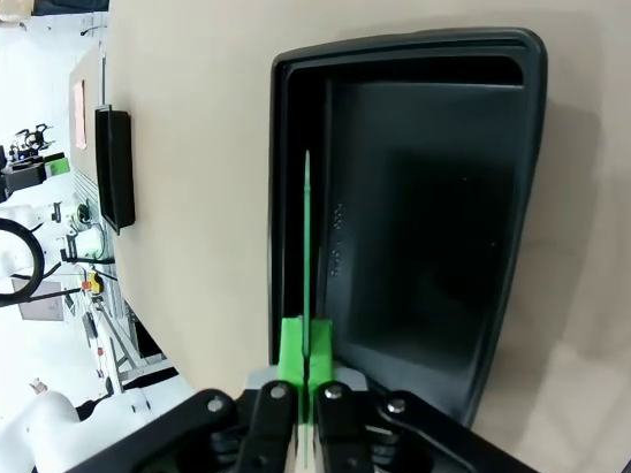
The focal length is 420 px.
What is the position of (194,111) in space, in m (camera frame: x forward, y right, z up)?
(0.359, -0.112, 0.116)

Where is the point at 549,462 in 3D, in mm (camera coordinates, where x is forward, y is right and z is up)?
(143, 105, -100)

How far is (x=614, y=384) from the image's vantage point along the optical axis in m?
0.121

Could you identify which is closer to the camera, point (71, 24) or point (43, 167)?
point (43, 167)

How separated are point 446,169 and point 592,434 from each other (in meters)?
0.130

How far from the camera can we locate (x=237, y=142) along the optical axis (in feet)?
1.004

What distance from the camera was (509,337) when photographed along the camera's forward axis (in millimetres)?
158

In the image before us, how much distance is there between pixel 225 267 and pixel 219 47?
18.8cm

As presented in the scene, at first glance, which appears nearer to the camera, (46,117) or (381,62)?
(381,62)

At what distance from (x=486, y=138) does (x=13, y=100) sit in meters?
3.336

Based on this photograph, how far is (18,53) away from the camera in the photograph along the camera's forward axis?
2.304 metres

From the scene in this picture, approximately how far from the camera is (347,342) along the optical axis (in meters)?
0.237

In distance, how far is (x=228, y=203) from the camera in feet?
1.085

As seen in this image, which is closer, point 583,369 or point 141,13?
point 583,369

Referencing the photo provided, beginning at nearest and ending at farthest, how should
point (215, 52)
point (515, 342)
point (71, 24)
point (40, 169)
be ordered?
1. point (515, 342)
2. point (215, 52)
3. point (40, 169)
4. point (71, 24)

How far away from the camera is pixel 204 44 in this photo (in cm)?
32.8

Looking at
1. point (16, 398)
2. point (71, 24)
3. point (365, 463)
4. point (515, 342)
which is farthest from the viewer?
point (71, 24)

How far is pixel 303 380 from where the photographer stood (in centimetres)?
11.3

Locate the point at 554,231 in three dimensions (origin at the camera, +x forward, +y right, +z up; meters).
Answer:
(0.138, 0.090, 0.002)

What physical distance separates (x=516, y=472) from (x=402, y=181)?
14.1 centimetres

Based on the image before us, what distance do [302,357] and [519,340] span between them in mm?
95

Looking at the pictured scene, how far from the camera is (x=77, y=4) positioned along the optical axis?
219.1 centimetres

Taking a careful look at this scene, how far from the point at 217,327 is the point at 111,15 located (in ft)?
1.911
